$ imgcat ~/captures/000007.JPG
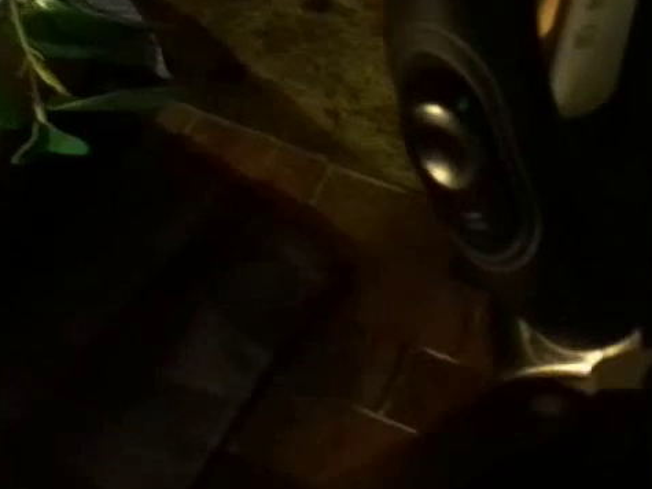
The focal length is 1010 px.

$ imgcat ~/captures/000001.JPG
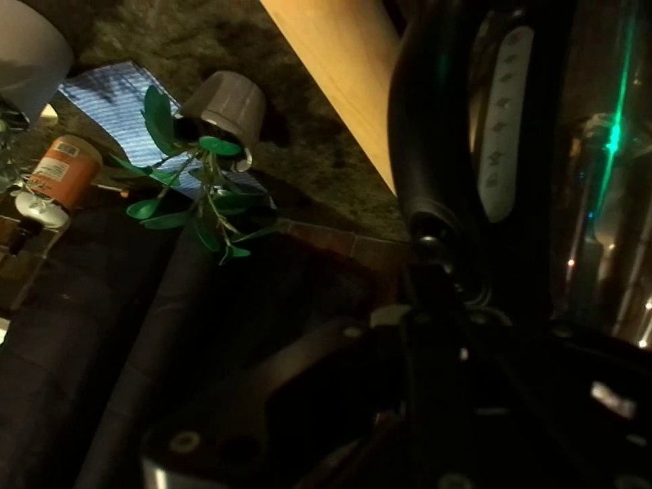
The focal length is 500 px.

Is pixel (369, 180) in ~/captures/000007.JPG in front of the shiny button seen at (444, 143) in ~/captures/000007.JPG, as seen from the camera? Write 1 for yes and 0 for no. 0
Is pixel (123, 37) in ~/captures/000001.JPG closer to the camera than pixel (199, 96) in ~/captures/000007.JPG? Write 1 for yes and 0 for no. 1
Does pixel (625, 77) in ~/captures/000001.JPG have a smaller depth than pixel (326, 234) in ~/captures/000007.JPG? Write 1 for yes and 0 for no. 1
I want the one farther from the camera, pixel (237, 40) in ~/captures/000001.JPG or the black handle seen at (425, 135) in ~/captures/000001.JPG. Pixel (237, 40) in ~/captures/000001.JPG
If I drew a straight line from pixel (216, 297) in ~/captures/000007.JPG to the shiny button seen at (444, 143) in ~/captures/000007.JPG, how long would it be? 45.8 cm
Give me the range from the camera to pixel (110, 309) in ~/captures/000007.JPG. 61.6 cm
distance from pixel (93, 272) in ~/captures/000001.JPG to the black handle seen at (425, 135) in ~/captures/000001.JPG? 59.2 cm
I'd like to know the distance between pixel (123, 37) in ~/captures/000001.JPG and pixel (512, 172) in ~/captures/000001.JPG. 40.8 cm
